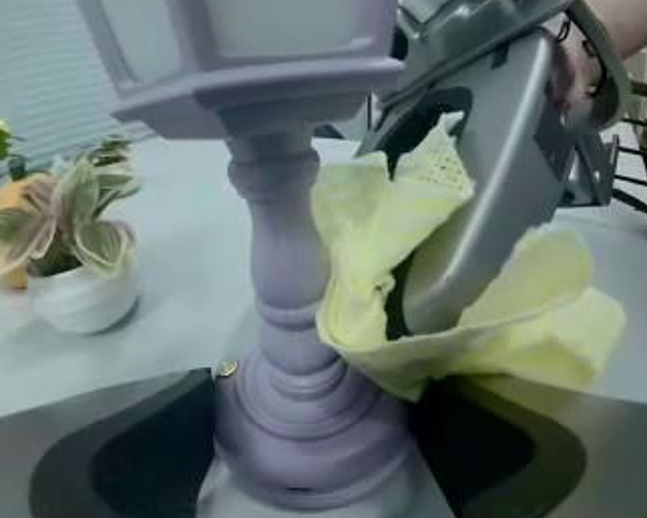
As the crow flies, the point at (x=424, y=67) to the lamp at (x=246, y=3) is 11.2 centimeters.
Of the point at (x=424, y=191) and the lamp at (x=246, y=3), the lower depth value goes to the lamp at (x=246, y=3).
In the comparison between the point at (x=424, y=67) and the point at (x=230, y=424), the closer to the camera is the point at (x=230, y=424).
